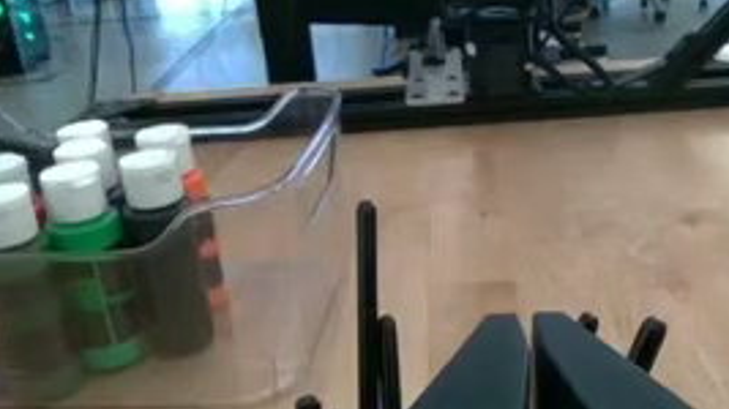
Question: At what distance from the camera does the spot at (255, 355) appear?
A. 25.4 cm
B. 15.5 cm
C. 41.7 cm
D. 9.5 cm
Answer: C. 41.7 cm

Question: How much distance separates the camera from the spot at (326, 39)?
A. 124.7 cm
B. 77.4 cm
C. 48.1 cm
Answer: A. 124.7 cm

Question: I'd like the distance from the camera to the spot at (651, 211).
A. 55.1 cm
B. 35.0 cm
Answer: A. 55.1 cm

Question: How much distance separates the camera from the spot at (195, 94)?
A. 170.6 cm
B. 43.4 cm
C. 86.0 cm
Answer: C. 86.0 cm

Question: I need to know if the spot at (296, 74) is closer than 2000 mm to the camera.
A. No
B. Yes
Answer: B. Yes

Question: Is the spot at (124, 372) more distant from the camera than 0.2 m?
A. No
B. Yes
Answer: B. Yes

